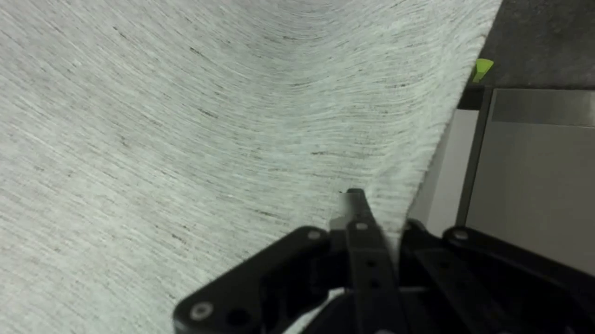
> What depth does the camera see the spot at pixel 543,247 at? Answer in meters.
1.38 m
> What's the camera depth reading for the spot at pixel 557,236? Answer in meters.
1.38 m
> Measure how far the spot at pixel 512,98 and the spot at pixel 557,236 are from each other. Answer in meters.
0.76 m
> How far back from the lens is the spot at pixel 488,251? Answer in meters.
0.11 m
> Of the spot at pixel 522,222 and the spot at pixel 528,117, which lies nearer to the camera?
the spot at pixel 522,222
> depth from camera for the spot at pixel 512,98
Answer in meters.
1.79 m
